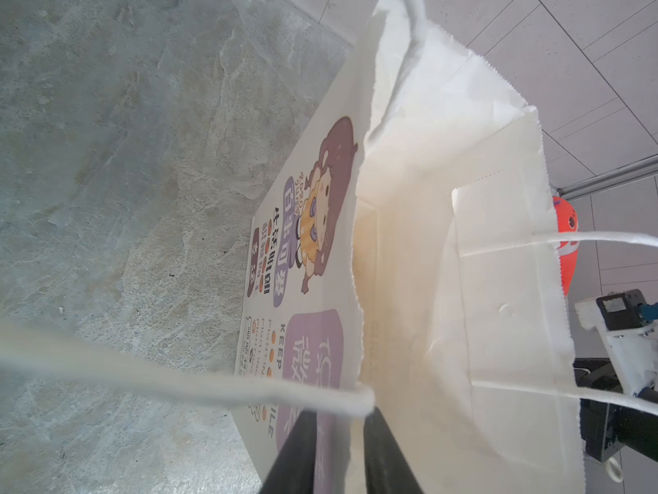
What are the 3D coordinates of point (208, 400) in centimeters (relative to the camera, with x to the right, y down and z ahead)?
(-11.8, 14.2, 27.2)

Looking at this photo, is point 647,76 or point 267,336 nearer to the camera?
point 267,336

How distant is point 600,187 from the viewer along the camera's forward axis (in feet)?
2.410

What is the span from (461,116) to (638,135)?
2.422 ft

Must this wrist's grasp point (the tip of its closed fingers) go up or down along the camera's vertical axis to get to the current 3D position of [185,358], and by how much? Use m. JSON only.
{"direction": "down", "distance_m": 0.052}

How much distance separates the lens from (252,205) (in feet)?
1.156

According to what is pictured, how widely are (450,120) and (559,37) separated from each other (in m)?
0.498

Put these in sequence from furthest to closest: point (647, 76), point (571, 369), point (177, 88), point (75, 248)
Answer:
point (647, 76)
point (177, 88)
point (75, 248)
point (571, 369)

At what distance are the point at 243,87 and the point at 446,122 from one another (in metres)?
0.299

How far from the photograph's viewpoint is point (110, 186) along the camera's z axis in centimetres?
29.1

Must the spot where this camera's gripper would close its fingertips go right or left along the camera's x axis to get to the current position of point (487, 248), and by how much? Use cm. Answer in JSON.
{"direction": "right", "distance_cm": 11.2}

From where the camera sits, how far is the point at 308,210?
14.9 centimetres

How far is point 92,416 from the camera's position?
249 mm

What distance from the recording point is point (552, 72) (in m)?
0.515

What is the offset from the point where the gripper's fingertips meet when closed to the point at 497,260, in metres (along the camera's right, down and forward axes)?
(0.116, -0.046, 0.098)

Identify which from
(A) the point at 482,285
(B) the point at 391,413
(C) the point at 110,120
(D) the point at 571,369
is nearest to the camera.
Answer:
(D) the point at 571,369

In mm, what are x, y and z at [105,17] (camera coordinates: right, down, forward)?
(-239, -232, 323)

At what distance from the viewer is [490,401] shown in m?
0.189

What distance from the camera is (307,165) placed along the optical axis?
0.529 feet

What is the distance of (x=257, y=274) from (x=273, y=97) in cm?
25.5

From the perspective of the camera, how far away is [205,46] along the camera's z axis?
0.368 meters

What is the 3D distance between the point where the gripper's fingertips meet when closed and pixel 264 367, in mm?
117

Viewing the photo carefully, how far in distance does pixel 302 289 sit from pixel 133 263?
0.232 m

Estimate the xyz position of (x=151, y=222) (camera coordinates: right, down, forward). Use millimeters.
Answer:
(-185, -24, 300)

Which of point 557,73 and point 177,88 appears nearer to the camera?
point 177,88

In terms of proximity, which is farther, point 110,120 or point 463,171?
point 110,120

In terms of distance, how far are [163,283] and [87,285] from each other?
0.060m
